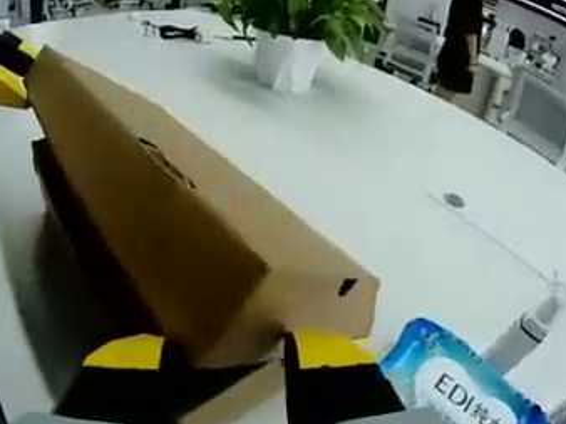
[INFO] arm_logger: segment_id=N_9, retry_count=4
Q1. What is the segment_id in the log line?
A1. N_9

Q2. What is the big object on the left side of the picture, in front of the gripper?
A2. A cardboard box

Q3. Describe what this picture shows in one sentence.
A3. A gripper with yellow and black fingers is at a cardboard box on a white table, with a potted plant, a blue packet and an office in the background.

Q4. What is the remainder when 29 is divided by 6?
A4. 5

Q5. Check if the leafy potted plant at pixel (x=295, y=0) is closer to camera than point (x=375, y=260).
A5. No

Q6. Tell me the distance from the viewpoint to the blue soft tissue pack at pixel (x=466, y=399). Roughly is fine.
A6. 9 in

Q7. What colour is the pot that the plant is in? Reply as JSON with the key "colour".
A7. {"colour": "white"}

